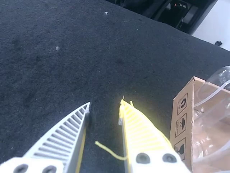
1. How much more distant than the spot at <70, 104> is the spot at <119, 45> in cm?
About 9.8 cm.
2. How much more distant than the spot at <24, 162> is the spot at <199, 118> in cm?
About 16.3 cm.
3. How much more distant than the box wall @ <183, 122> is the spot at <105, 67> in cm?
About 7.1 cm.
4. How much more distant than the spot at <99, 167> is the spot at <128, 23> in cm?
About 19.3 cm.
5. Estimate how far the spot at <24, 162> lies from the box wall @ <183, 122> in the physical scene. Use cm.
About 17.0 cm.
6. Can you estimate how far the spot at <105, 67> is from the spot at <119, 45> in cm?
About 6.5 cm.
